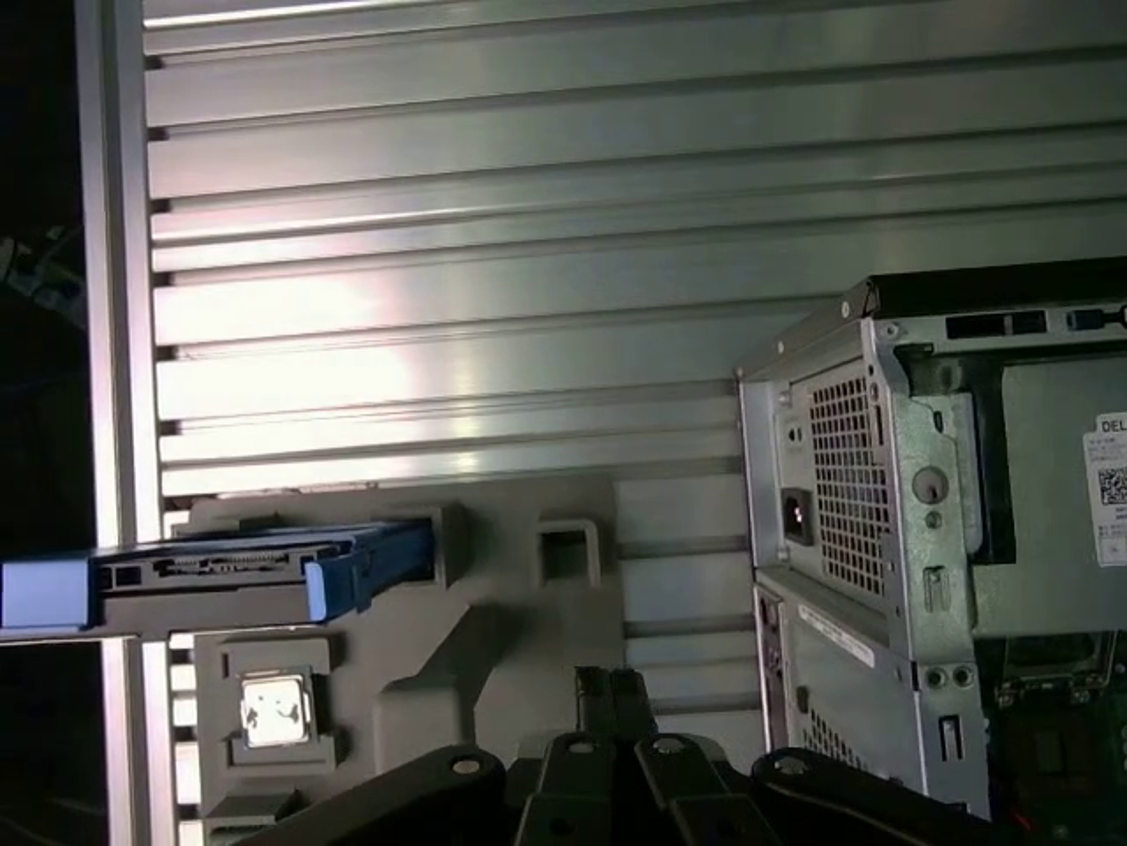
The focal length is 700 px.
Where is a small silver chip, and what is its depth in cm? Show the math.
Position in the image: (275, 709)
Opposite edges: (276, 675), (276, 746)
Size in pixels = 746 - 675 = 71 px
Real size: about 3.4 cm
Distance = focal length * real size / size in pixels = 700 * 3.4 / 71 = 33.5 cm
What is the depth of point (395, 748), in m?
0.21
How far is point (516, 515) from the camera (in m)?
0.35
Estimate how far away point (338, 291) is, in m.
0.36
